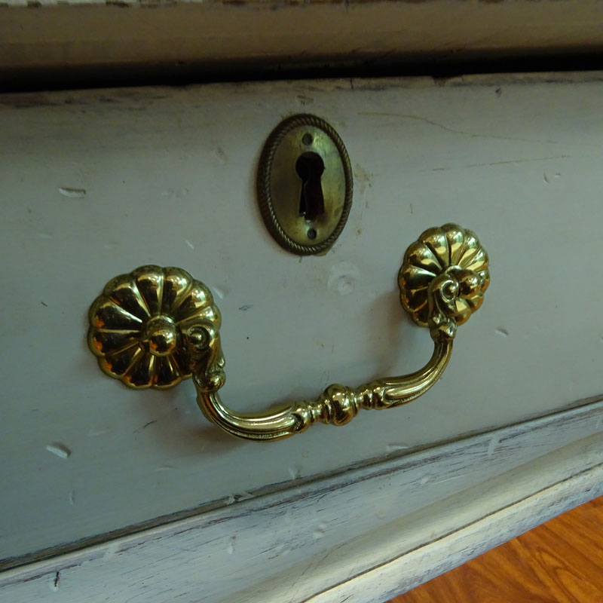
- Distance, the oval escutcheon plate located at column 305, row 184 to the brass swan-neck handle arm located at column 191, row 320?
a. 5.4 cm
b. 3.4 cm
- a
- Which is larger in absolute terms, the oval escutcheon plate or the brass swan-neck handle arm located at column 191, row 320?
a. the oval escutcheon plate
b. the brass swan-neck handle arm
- b
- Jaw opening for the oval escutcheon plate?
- 2.9 cm
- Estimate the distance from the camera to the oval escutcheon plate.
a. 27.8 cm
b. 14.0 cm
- a
